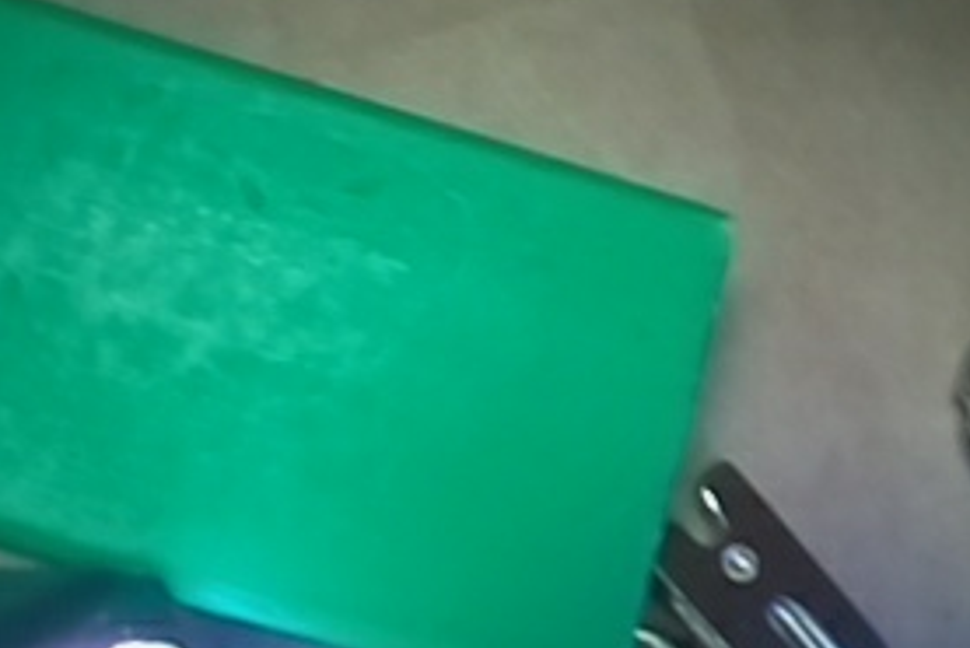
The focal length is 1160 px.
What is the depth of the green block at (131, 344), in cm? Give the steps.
True size: about 2.8 cm
Edges: (65, 558), (220, 59)
Size in pixels = sqrt((220 - 65)^2 + (558 - 59)^2) = 523 px
Depth = focal length * true size / size in pixels = 1160 * 2.8 / 523 = 6.2 cm
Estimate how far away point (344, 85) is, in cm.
8.1
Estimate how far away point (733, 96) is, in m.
0.09
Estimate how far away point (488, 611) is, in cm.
6.0
